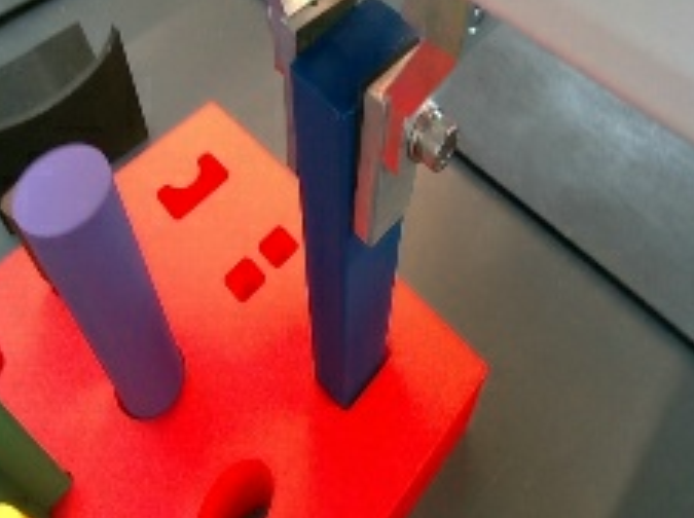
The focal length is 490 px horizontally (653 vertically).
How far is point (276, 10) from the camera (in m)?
0.124
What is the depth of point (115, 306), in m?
0.181
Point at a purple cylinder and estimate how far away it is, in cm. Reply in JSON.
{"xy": [69, 214], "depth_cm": 15.5}
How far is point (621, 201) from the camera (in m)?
0.307
